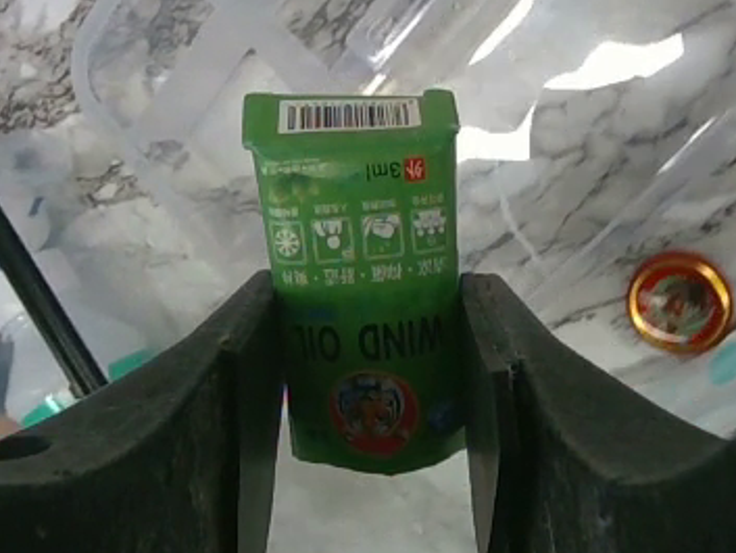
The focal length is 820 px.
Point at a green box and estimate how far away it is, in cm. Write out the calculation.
Pixel: (355, 172)
Edge pixels: (350, 96), (357, 467)
Apparent span = √((357 − 350)² + (467 − 96)²) = 371 px
Real span ≈ 6.0 cm
Depth = focal length × real span ÷ apparent span = 820 × 6.0 ÷ 371 = 13.3 cm
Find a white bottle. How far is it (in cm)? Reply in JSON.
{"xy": [40, 391], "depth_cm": 24.5}
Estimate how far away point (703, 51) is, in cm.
20.2
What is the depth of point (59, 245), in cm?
29.5
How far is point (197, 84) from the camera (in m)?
0.263
